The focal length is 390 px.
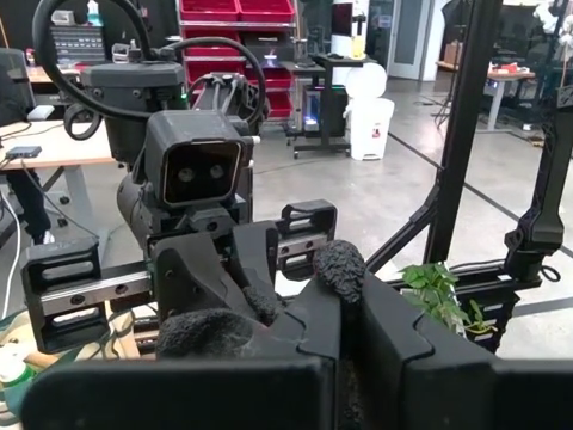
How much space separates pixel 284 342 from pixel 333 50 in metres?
4.158

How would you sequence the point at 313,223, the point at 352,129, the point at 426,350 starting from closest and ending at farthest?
the point at 426,350 < the point at 313,223 < the point at 352,129

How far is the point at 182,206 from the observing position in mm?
228

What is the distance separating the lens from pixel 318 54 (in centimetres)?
401.1

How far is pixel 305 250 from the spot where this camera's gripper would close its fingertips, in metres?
0.163

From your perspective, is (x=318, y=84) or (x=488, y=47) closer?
(x=488, y=47)

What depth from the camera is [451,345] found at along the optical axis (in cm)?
6.0

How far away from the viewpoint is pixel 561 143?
0.646 meters

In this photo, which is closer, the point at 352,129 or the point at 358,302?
the point at 358,302

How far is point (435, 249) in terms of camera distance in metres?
0.700

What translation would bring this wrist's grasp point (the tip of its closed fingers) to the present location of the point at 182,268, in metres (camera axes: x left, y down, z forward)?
(0.070, 0.007, 0.092)

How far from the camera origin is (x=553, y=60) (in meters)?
4.874

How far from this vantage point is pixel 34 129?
2.129 m

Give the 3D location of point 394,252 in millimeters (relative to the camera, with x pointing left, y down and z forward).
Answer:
(-195, 68, 686)

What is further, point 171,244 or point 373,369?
point 171,244

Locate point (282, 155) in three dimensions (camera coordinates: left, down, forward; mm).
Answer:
(40, -638, 4205)

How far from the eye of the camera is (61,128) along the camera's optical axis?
7.116 ft

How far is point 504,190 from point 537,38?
2.961 meters

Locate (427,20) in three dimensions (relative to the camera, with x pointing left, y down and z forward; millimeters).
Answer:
(-2151, -2948, 5740)

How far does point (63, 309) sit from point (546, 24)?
6332mm

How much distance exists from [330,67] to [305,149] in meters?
0.903

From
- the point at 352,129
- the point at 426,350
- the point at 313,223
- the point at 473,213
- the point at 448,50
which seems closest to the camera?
the point at 426,350

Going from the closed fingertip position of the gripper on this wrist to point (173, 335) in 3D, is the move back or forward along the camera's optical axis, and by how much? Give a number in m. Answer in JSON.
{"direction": "forward", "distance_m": 0.036}

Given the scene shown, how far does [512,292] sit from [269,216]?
2.247 meters

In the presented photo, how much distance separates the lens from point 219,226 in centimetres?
22.9

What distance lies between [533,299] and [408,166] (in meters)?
2.109

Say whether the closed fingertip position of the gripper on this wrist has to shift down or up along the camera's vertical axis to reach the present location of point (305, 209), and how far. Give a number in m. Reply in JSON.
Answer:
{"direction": "up", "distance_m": 0.024}
